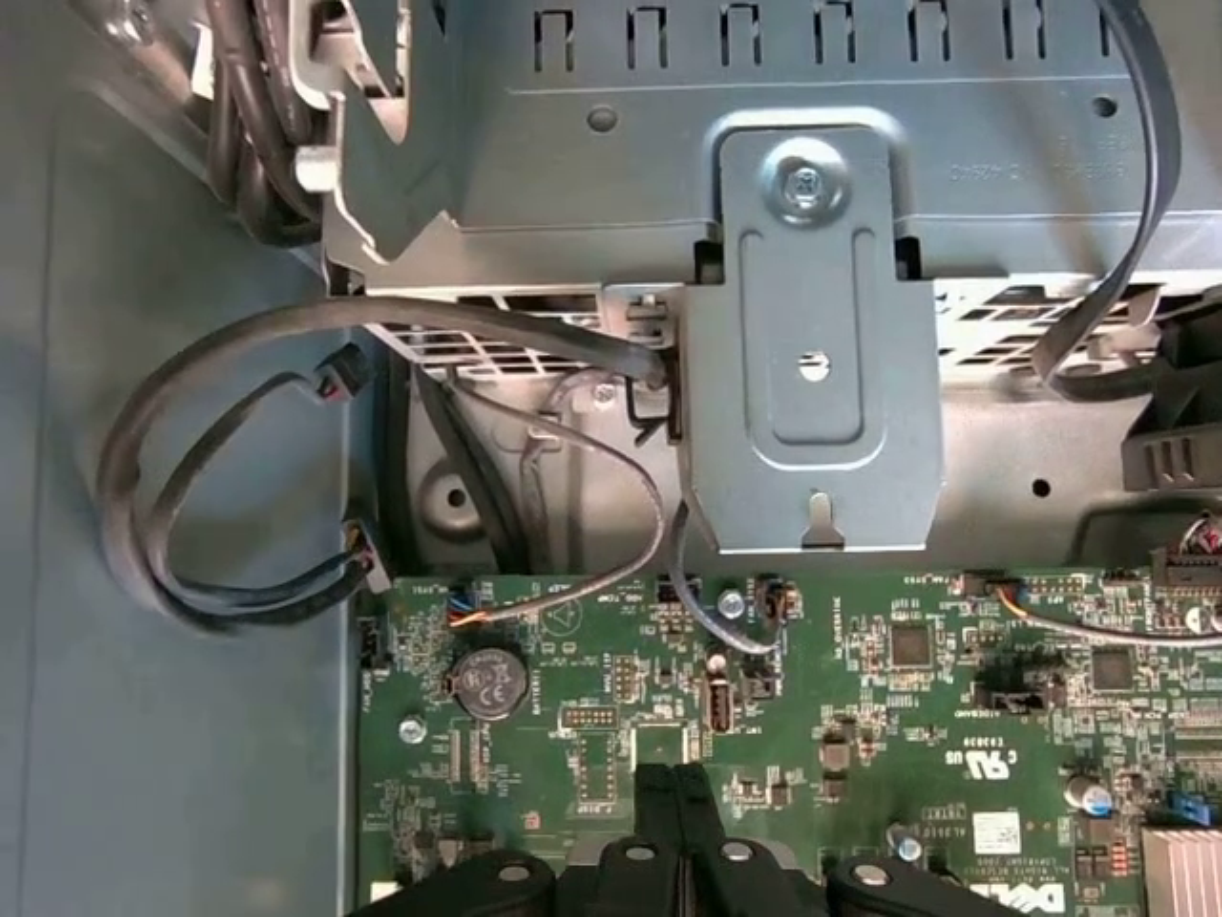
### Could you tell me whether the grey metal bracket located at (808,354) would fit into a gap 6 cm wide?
Yep.

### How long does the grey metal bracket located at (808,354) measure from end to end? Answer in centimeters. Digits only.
8.2

